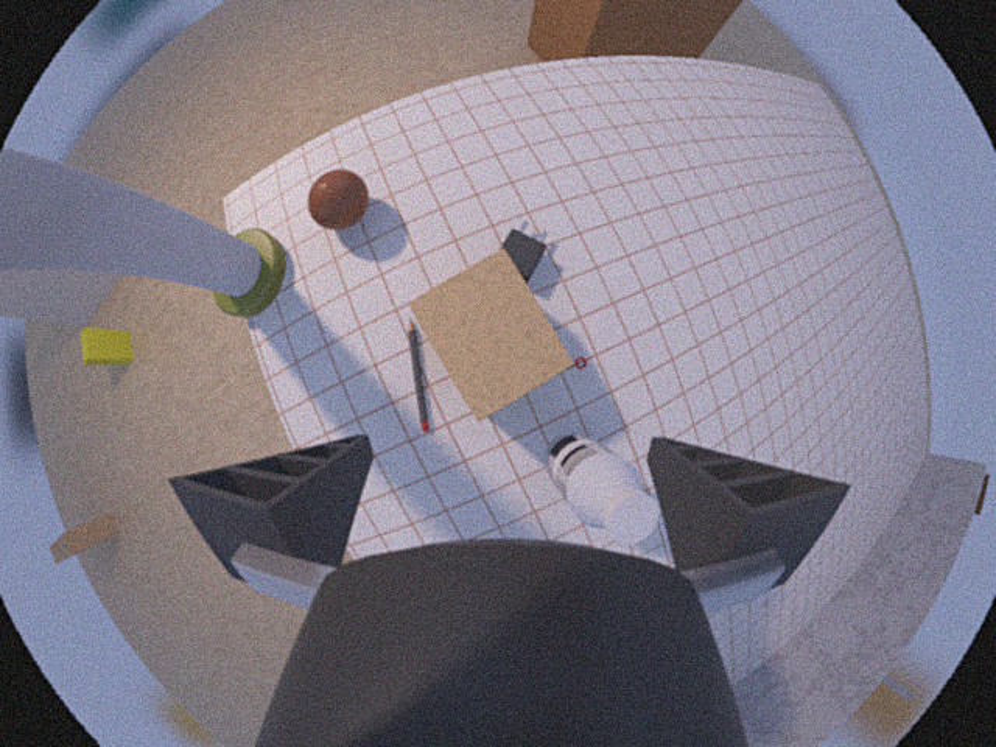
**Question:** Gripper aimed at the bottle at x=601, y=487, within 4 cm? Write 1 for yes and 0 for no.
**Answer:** 0

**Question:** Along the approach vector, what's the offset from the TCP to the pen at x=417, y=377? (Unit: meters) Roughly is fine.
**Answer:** 0.18 m.

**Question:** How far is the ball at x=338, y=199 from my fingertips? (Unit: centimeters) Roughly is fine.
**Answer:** 25 cm.

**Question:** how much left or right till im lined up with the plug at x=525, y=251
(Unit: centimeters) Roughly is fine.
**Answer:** Right by 1 cm.

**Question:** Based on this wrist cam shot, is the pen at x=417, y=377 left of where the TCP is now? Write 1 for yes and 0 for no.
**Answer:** 1

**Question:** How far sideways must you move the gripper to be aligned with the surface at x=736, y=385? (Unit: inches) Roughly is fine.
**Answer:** Right by 10 in.

